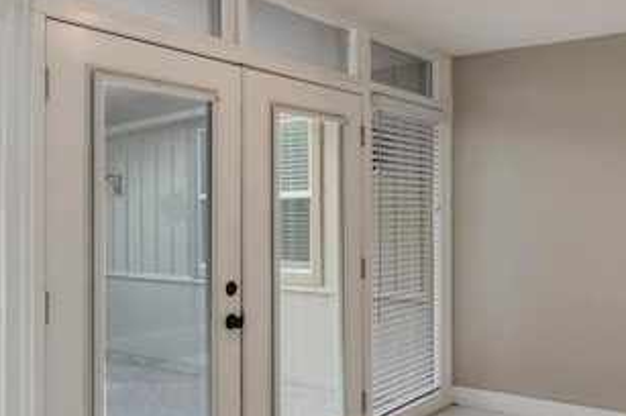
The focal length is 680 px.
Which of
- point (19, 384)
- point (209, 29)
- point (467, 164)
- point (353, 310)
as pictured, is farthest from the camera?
point (467, 164)

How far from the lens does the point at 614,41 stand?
4.02 metres

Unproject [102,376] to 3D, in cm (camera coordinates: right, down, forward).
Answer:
(-77, 63, 262)

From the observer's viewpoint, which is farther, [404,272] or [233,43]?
[404,272]

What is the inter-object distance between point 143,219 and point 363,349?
1.63 metres

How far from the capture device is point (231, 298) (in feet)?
10.1

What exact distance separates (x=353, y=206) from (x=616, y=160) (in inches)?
66.2

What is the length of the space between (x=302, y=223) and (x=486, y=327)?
5.81ft

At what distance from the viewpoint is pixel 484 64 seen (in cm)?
457

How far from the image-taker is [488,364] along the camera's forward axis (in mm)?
4548

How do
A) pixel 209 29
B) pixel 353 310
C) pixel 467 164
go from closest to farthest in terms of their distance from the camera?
pixel 209 29, pixel 353 310, pixel 467 164

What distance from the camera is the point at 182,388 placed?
293cm

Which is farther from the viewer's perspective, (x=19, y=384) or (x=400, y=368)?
(x=400, y=368)

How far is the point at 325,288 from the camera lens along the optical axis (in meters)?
3.64

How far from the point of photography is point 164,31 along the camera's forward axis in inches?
110

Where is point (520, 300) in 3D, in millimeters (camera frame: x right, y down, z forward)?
(1389, 619, 4394)

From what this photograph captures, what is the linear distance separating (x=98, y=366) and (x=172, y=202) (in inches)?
27.4

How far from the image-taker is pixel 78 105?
2.52m

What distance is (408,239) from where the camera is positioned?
14.3 feet

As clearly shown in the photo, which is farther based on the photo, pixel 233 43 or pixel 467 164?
pixel 467 164

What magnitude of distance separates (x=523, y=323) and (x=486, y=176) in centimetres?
102

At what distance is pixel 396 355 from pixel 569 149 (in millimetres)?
1716

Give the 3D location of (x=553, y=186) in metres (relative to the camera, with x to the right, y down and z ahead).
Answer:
(1.56, -0.14, 4.26)
